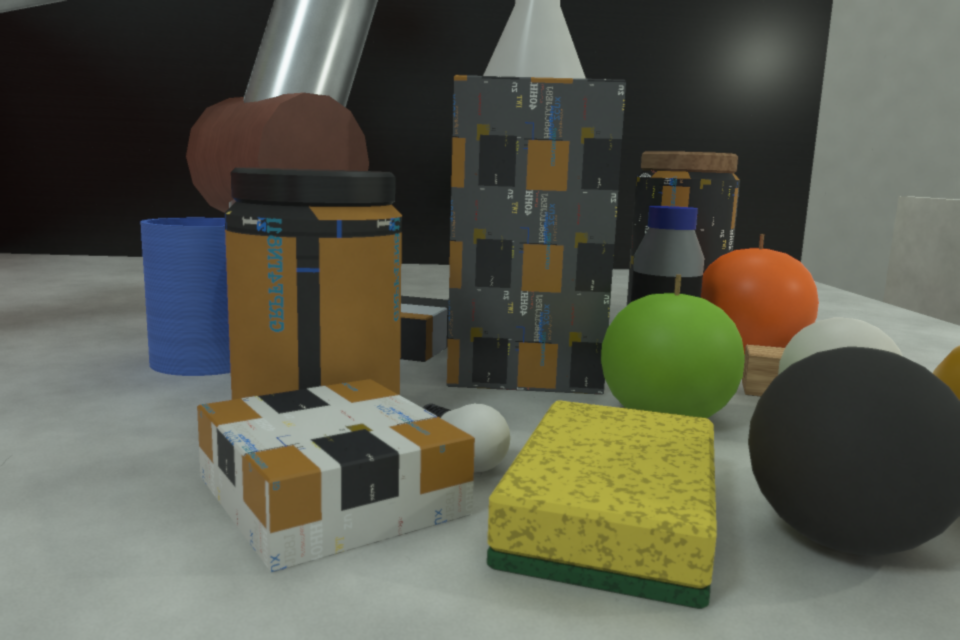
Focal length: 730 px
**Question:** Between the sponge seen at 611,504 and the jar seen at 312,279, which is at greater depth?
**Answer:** The jar.

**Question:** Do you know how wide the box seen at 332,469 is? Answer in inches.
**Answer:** Approx. 3.8 inches.

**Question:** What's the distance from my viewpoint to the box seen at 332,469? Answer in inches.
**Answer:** Approx. 8.9 inches.

